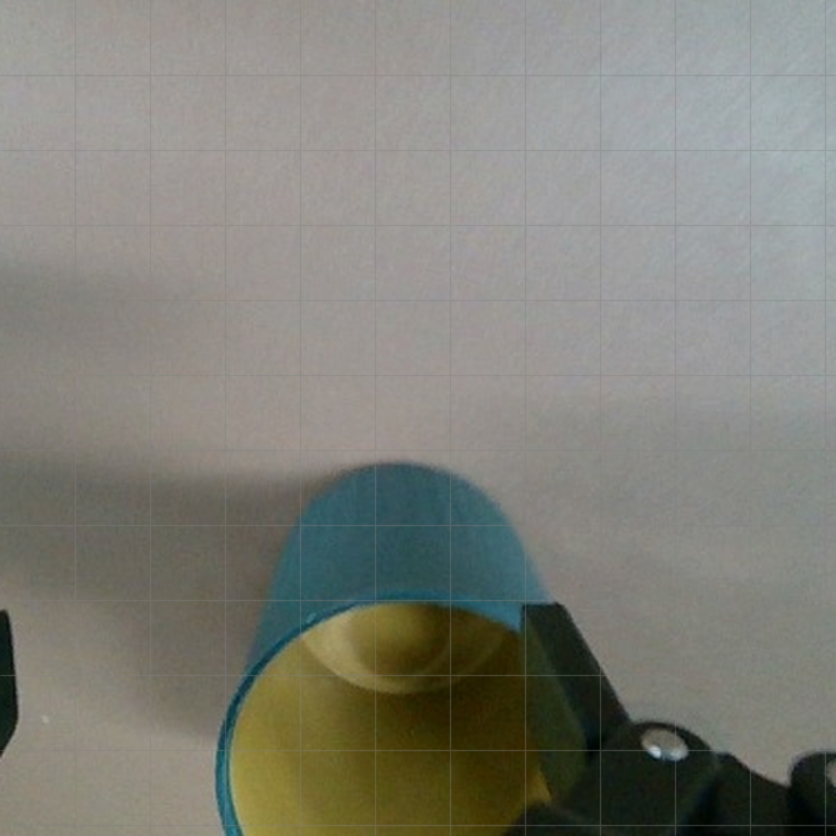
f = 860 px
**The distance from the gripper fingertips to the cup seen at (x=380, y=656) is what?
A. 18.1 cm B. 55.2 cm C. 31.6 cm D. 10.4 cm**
D

